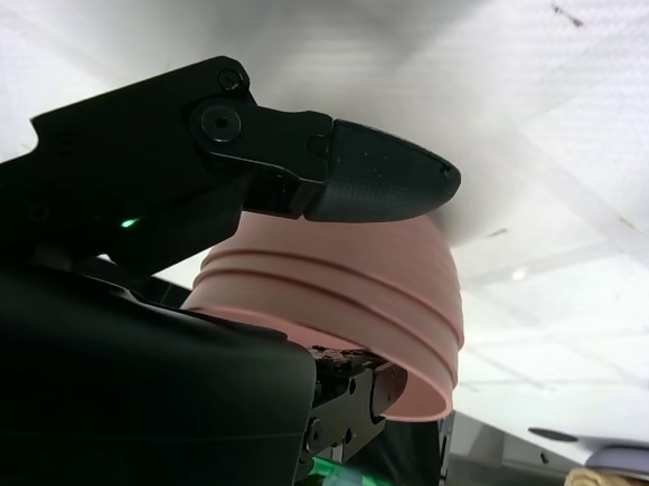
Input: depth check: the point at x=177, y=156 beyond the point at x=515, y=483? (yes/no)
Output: no
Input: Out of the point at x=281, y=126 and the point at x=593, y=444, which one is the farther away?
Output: The point at x=593, y=444 is further away.
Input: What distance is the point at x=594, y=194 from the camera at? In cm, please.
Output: About 17.4 cm.
